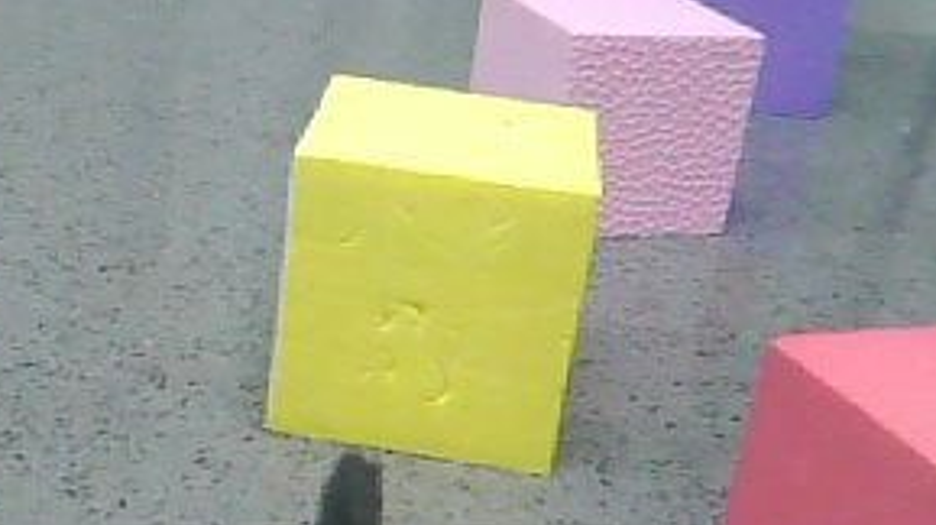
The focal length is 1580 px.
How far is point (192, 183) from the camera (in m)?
0.465
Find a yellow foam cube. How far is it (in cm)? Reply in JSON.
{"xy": [448, 205], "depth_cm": 30.5}
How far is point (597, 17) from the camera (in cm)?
44.6
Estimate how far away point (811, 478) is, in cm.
24.1
